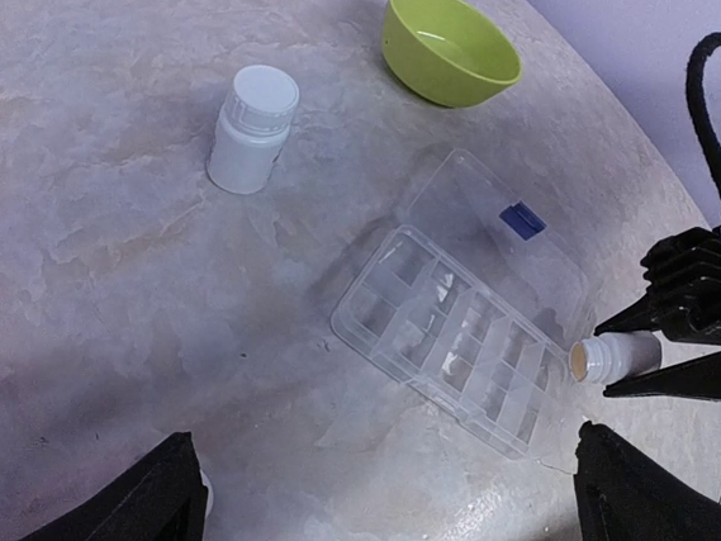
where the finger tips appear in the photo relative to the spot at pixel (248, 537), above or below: above
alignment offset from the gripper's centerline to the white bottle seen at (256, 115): left by 51 mm; up by 56 mm
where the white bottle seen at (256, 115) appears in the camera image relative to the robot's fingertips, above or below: above
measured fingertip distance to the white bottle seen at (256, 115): 134 mm
